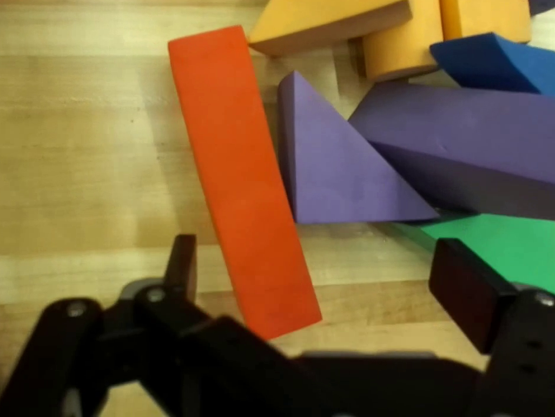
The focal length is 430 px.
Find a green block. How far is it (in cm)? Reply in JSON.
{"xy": [518, 245], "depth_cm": 22.2}
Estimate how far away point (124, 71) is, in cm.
23.3
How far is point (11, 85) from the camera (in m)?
0.23
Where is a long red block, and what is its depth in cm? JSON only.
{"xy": [245, 180], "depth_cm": 20.5}
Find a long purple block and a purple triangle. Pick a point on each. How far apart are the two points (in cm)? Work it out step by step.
Long purple block: at (496, 140), depth: about 17.4 cm
Purple triangle: at (343, 163), depth: about 21.0 cm
Difference across the image: about 5.3 cm
Depth difference = 21.0 - 17.4 = 3.6 cm
Straight-line distance = sqrt(difference across the image^2 + depth difference^2) = sqrt(5.3^2 + 3.6^2) = 6.4 cm
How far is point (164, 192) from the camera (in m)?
0.24
